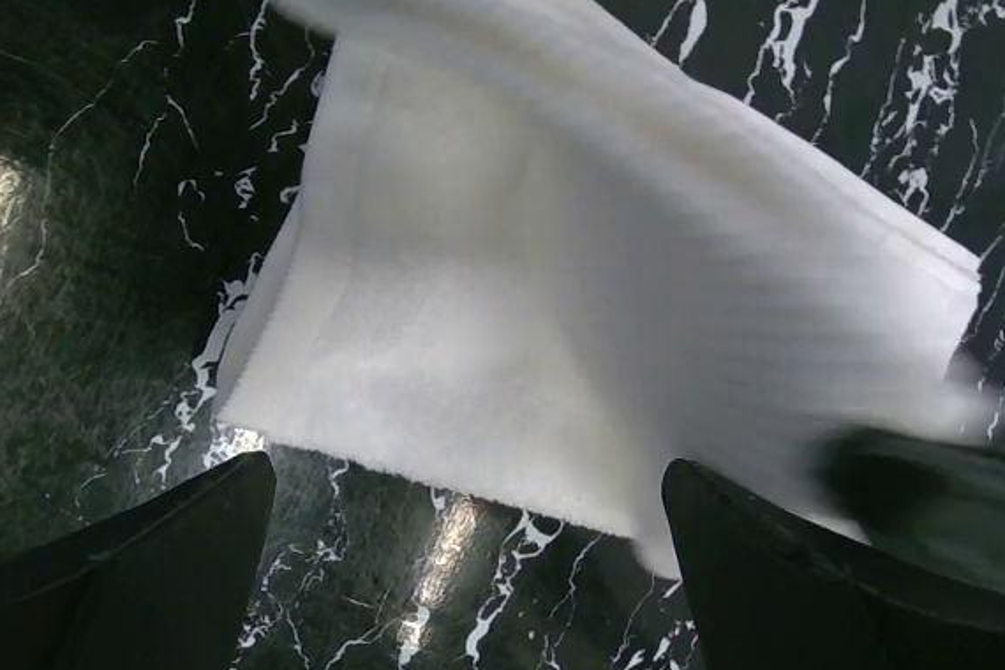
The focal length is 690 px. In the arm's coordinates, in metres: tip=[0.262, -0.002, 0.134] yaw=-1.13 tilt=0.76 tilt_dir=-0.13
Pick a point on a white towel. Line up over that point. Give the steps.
White towel: at (503, 177)
Spot straight below the gripper: (320, 363)
Gap right in the picture ≈ 0.061 m
Gap up in the picture ≈ 0.068 m
Picture right, in the arm's axes = (cos(yaw), sin(yaw)) = (cos(-1.13), sin(-1.13)) = (0.427, -0.904)
Picture up, in the arm's axes = (-sin(yaw), cos(yaw)) = (0.904, 0.427)
Move = gap right * picture right + gap up * picture up = 0.061 * (0.427, -0.904) + 0.068 * (0.904, 0.427) = (0.088, -0.026) m
Goal = tip + move = (0.262, -0.002) + (0.088, -0.026) = (0.350, -0.028) m
Distance to move = sqrt(0.088^2 + (-0.026)^2) = 0.092 m
Lined up before the move (within 0.02 m)? 0.092 >= 0.02, so no
